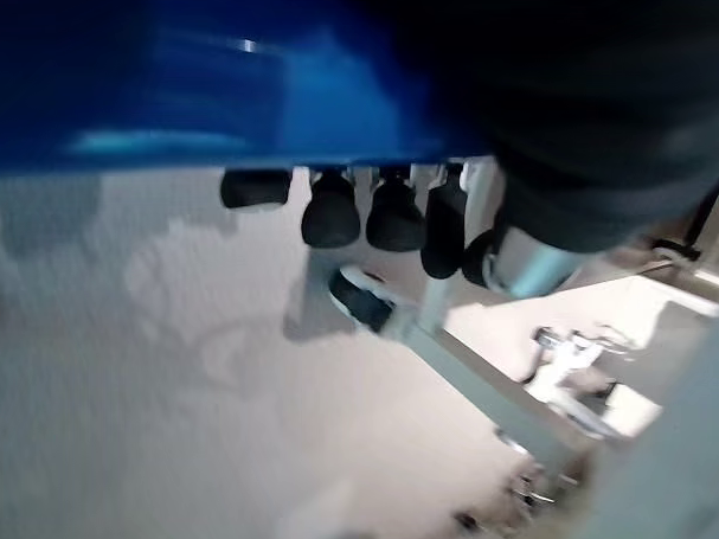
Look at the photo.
camera range to pixel column 57, row 495 (cm): 46.4
measured depth of pixel column 566, row 159 (cm): 5.4
pixel column 59, row 232 minus pixel column 244, row 88 depth (cm): 31.0
3D distance between pixel column 57, row 495 and pixel column 62, row 501 (cm): 1.3
which farther pixel column 339, row 345 or pixel column 351, row 98: pixel column 339, row 345
camera-to-pixel column 62, row 501 distance (cm): 47.0
